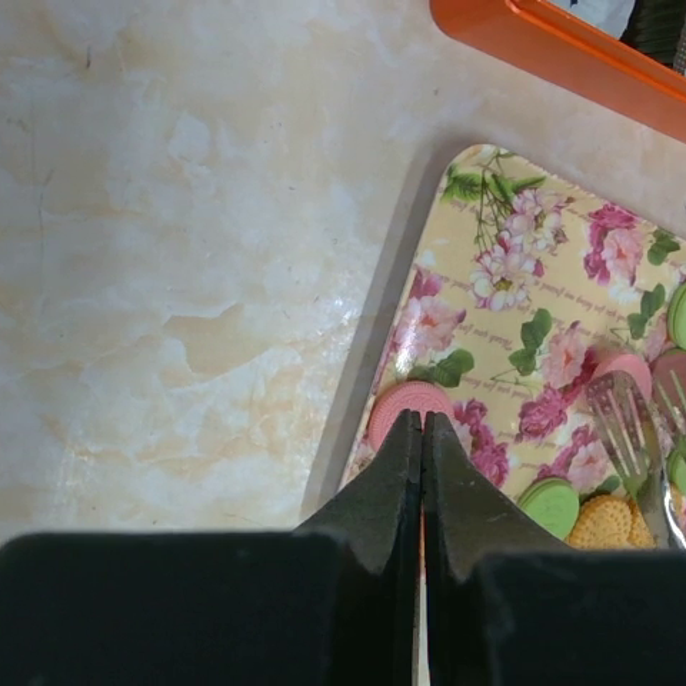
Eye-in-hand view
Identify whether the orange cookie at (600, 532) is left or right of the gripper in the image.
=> Right.
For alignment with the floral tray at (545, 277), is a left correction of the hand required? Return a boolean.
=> False
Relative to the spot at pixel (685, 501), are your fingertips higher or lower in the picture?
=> Higher.
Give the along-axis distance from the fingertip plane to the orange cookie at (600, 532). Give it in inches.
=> Approx. 3.0 in.
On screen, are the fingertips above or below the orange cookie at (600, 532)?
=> Above.
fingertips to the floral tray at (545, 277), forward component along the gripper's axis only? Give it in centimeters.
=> Approx. 15.4 cm.
